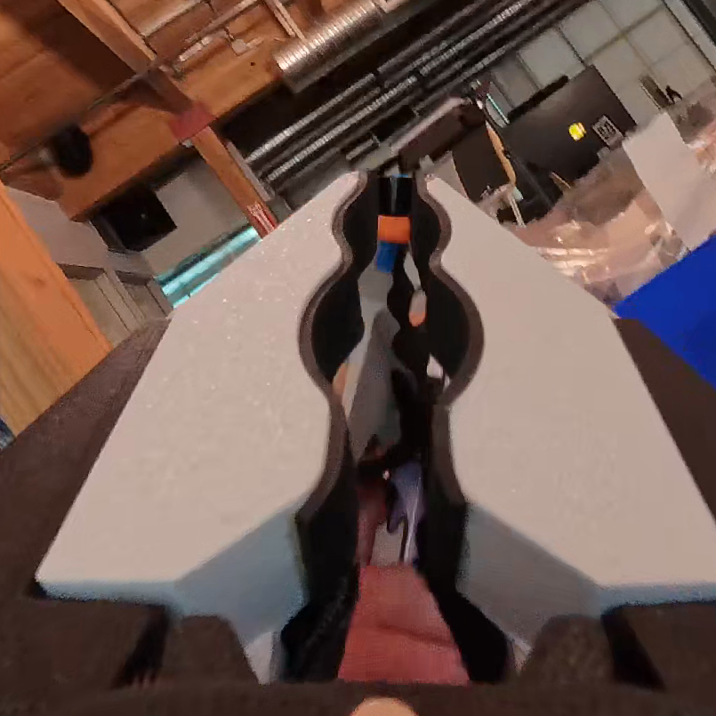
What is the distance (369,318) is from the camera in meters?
0.205

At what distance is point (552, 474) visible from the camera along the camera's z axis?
75mm

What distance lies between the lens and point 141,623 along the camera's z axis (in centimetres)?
6.6

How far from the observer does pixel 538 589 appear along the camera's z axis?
7.0 centimetres

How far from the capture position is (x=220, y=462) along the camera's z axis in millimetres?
78

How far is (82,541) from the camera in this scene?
71 millimetres
